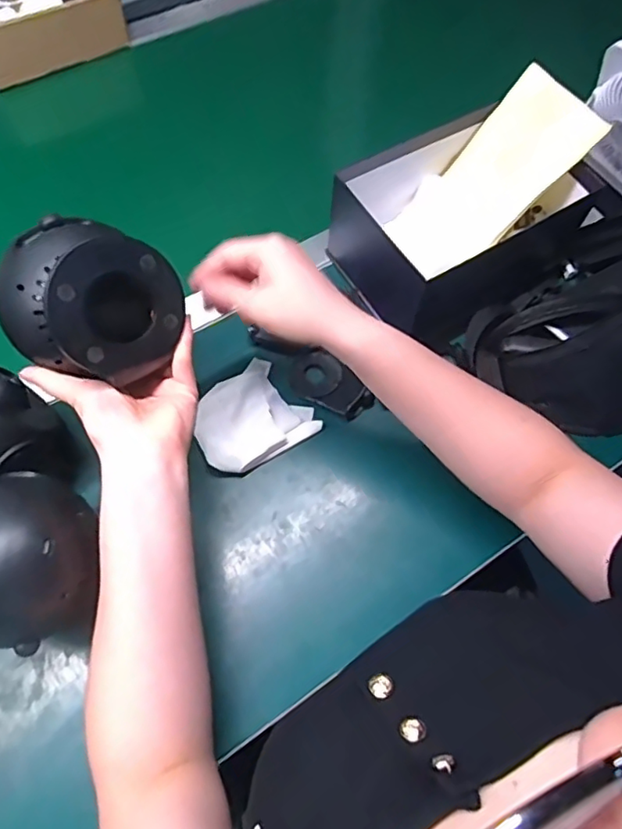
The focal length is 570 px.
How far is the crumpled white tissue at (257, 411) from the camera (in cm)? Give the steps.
Edge pixels: (216, 470), (309, 407)
True size ≈ 10.9 cm
Size in pixels = √((309 - 216)² + (470 - 407)²) = 112 px
Depth = focal length × true size / size in pixels = 570 × 10.9 / 112 = 55.5 cm
